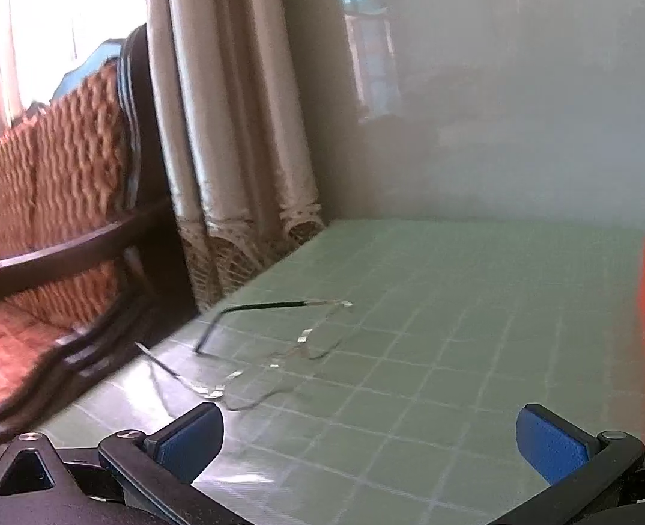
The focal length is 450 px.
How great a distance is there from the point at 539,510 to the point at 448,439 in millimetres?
162

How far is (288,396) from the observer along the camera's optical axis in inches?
10.77

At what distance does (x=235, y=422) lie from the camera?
0.257m

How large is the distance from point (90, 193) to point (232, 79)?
355mm

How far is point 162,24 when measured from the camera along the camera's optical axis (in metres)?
0.538

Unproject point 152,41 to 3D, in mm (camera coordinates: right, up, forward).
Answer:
(-246, 312, 549)

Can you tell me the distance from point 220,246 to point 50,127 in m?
0.637

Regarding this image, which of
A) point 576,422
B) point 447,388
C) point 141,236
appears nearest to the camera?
point 576,422

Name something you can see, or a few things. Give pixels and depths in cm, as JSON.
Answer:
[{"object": "wooden chair", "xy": [36, 221], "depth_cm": 96.0}]

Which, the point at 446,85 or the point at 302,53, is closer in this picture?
the point at 446,85

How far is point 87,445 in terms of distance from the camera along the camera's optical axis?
0.252 meters

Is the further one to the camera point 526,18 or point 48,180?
point 48,180

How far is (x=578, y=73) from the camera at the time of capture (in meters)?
0.430

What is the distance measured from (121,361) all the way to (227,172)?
13.05 inches

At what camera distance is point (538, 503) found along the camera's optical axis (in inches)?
2.47

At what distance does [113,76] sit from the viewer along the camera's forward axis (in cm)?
68.7

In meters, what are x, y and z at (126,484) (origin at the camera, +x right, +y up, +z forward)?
(-0.041, -0.044, 0.078)

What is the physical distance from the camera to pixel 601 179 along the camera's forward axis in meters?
0.458
